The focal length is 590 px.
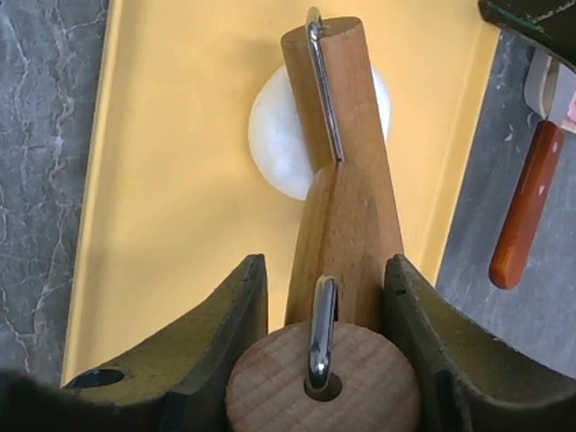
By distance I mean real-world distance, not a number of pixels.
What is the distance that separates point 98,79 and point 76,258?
67 millimetres

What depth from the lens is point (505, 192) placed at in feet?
1.355

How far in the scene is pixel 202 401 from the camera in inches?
3.00

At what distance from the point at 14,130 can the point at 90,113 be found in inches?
1.01

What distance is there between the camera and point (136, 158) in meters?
0.227

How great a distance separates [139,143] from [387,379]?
0.536 ft

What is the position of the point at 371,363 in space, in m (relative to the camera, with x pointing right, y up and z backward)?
(0.013, -0.023, -0.091)

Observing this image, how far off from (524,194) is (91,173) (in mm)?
280

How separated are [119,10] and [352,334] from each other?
15.8 centimetres

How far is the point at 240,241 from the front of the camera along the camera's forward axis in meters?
0.272

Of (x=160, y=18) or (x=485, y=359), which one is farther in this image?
(x=160, y=18)

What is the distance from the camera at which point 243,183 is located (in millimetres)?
262

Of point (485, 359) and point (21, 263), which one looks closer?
point (485, 359)

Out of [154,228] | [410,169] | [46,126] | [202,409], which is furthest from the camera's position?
[410,169]

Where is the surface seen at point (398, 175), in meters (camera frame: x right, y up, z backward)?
(0.062, 0.023, -0.325)

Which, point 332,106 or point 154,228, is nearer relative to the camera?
point 332,106

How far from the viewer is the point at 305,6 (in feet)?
0.827

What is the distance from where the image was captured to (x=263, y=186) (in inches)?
10.61

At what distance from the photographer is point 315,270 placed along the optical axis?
0.435 ft

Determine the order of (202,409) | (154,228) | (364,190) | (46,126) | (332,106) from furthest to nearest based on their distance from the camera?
(154,228) → (46,126) → (332,106) → (364,190) → (202,409)

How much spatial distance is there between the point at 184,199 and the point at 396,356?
0.167m

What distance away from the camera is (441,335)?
0.300 feet

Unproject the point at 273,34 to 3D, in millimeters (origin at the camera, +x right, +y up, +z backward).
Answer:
(-6, 76, -247)
